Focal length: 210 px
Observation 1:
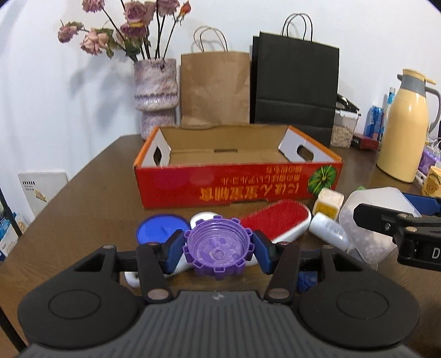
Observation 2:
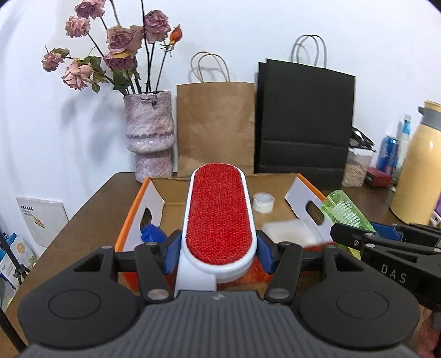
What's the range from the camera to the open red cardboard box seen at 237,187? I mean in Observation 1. about 294 millimeters
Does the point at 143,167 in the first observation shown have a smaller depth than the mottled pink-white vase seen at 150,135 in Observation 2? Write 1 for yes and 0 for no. 1
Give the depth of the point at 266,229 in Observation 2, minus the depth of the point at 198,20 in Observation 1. -178 millimeters
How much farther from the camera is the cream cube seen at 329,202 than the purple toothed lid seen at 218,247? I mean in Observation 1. about 118 millimeters
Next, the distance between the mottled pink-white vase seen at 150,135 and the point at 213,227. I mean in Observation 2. about 393 millimeters
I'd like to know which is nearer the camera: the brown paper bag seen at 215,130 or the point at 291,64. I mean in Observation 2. the point at 291,64
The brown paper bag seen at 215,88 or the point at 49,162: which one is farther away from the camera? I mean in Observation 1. the point at 49,162
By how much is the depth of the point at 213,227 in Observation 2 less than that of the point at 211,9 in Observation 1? 333 millimeters
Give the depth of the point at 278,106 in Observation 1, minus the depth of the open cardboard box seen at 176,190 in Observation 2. 103 millimeters
